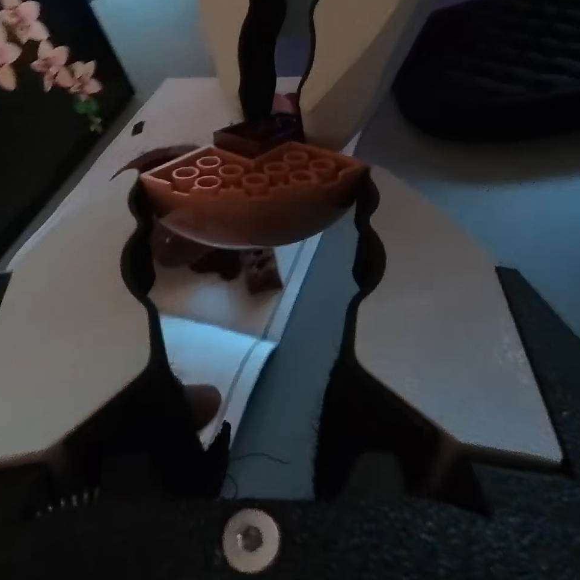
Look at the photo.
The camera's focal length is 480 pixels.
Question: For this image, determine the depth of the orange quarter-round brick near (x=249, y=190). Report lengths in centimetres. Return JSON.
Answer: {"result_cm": 11.0}

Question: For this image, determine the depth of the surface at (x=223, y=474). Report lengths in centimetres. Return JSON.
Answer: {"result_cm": 18.8}

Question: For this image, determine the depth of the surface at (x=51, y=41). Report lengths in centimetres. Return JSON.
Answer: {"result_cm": 27.1}

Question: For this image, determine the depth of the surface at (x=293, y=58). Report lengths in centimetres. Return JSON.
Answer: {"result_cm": 33.8}

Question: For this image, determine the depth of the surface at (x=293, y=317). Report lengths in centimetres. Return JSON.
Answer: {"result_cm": 21.8}

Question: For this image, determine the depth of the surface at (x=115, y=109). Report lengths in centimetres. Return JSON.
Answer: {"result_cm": 33.8}

